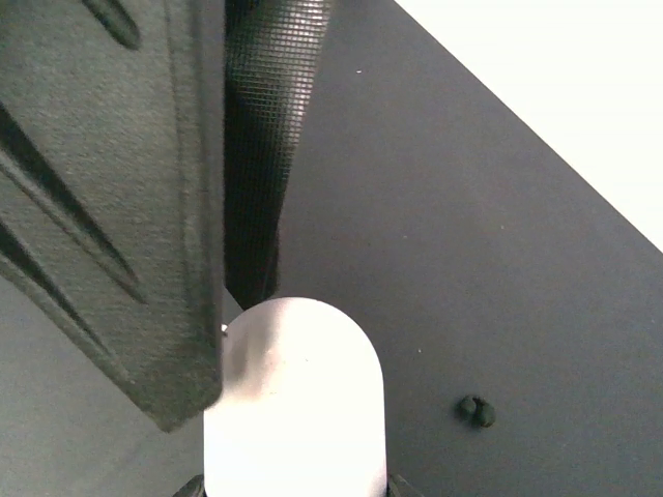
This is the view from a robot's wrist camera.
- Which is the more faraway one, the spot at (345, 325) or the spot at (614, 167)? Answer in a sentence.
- The spot at (614, 167) is more distant.
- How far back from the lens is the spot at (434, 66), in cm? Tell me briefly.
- Estimated at 65.3 cm.
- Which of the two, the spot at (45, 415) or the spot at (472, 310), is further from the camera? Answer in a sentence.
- I think the spot at (472, 310).
